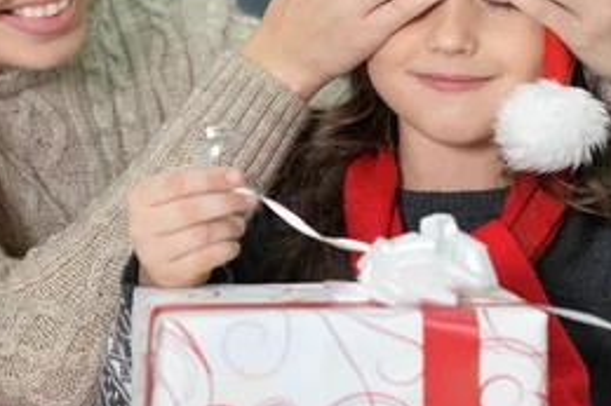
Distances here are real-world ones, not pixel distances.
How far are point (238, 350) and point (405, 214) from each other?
0.45 meters

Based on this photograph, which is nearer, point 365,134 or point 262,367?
point 262,367

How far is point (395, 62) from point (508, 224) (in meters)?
0.16

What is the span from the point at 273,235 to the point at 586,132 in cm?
32

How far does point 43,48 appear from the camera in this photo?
5.72ft

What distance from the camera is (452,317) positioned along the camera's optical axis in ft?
3.89

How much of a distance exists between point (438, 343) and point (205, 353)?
5.6 inches

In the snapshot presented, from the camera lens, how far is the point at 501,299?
1246 millimetres

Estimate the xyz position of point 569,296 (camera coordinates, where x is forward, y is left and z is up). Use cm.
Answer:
(160, -21, -8)

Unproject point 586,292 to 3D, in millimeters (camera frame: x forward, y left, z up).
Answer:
(1602, -229, -73)

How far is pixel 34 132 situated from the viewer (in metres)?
1.89

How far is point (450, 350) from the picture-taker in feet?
3.89

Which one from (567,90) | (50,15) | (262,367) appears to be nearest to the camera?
(262,367)

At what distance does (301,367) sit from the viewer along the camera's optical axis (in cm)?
118

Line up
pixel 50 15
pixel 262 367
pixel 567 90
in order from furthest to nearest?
pixel 50 15, pixel 567 90, pixel 262 367

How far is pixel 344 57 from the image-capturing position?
1.53m

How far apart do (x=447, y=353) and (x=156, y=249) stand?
25 centimetres

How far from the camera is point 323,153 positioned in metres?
1.66

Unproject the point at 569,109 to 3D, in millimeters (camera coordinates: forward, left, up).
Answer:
(1445, -195, 70)

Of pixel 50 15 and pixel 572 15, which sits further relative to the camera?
pixel 50 15

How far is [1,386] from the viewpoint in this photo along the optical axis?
159 centimetres

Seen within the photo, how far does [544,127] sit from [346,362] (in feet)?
1.08
